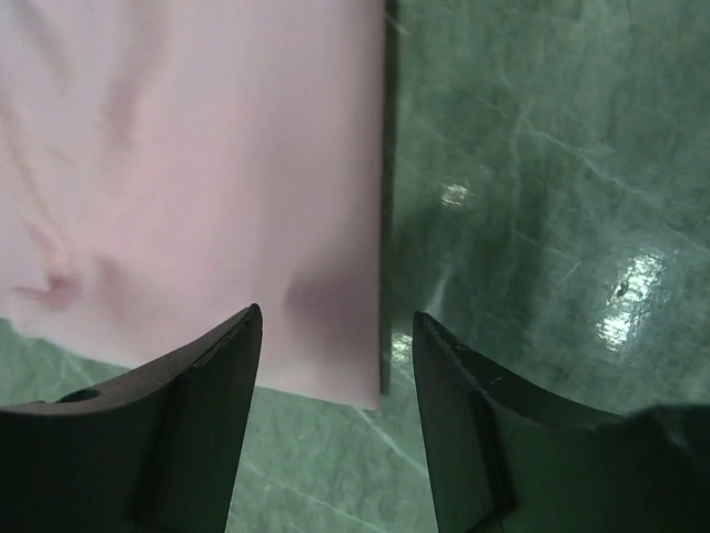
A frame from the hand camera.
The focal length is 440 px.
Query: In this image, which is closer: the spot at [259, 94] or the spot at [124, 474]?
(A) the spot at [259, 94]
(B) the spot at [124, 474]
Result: B
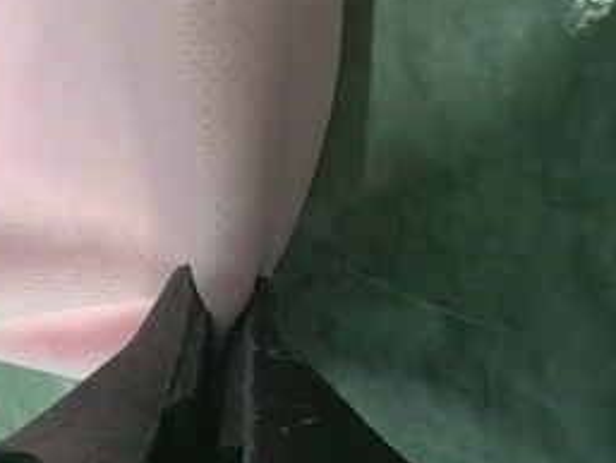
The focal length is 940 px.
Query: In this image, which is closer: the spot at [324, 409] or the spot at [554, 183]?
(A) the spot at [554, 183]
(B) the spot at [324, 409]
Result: B
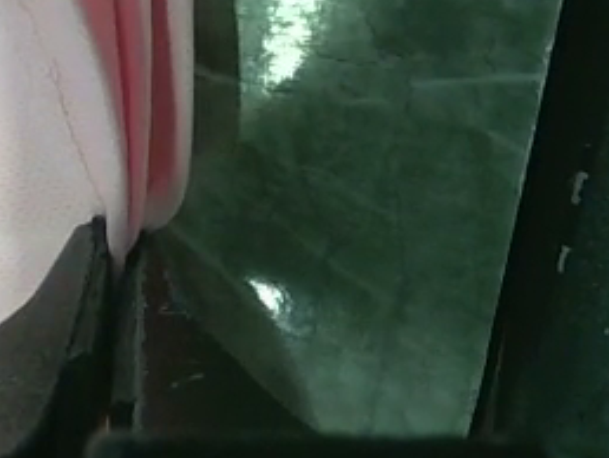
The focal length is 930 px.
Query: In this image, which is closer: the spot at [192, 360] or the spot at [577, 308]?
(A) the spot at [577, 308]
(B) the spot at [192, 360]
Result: B
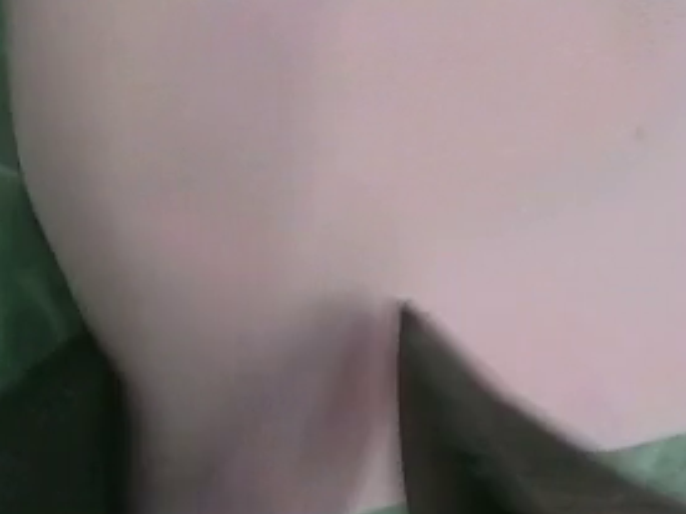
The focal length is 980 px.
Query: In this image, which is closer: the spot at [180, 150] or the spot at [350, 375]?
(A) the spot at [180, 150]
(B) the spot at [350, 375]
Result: A
